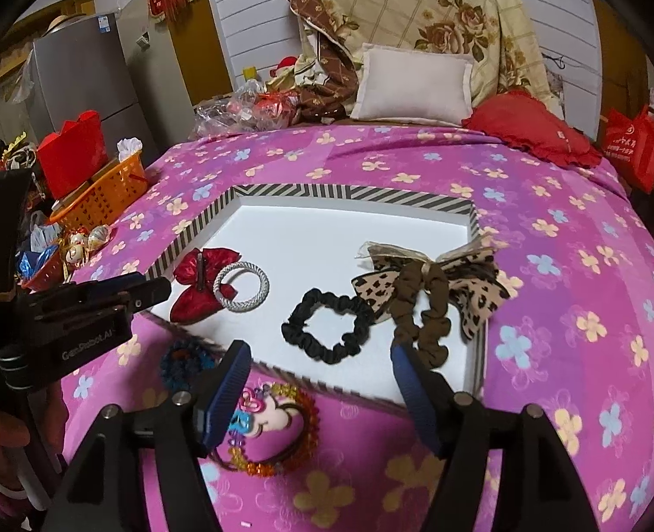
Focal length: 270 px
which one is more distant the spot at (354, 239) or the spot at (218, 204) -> The spot at (218, 204) is farther.
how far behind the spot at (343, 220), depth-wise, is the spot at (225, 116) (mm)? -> Roughly 558mm farther from the camera.
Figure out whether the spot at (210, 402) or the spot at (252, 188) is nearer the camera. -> It's the spot at (210, 402).
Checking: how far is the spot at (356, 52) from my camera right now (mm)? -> The spot at (356, 52) sits about 768mm away.
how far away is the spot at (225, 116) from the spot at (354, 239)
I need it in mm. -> Approximately 917mm.
